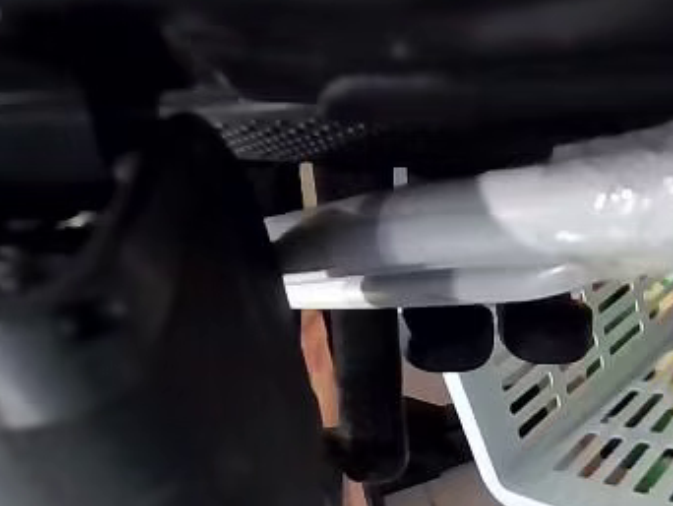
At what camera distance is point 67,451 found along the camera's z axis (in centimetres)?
5.5

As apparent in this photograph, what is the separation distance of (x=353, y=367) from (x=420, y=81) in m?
0.09

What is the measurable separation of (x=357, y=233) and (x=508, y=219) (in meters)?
0.03

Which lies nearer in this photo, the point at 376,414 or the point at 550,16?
the point at 550,16

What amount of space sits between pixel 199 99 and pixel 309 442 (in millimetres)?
45

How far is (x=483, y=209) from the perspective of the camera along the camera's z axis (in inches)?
2.73

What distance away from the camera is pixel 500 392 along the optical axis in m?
0.30

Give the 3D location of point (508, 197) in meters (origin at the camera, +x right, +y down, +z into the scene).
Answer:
(0.020, -0.006, 0.066)

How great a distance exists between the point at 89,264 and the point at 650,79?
0.05 m

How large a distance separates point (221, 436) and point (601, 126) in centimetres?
5.1

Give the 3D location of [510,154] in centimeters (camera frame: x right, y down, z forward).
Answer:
(2.1, -1.2, 6.8)

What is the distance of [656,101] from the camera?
55 millimetres

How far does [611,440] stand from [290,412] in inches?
10.58

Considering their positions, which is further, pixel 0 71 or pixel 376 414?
pixel 376 414

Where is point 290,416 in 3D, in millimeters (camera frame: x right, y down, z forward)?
(-5, 19, 73)

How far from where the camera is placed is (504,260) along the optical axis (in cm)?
7.2

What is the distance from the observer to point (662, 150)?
5.4 centimetres

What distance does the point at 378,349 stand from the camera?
0.13m

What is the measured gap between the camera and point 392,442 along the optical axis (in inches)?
5.15

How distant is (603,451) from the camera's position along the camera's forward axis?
28.1 cm

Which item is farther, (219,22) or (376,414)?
(376,414)
